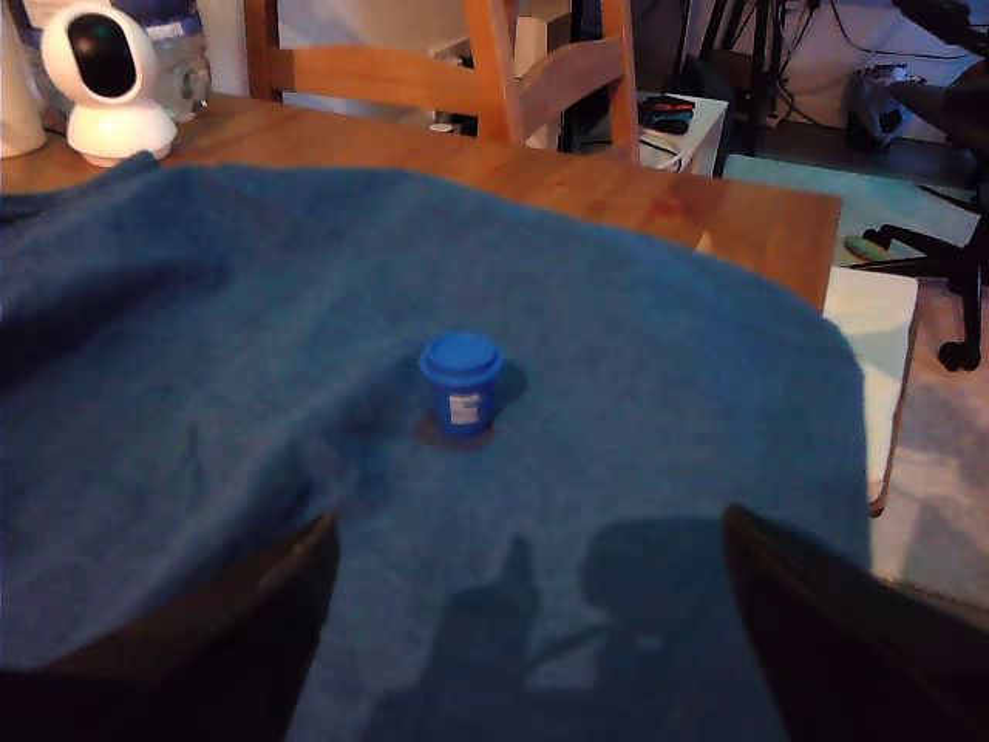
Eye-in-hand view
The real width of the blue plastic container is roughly 0.03 meters.
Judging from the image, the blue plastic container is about 0.05 meters long.
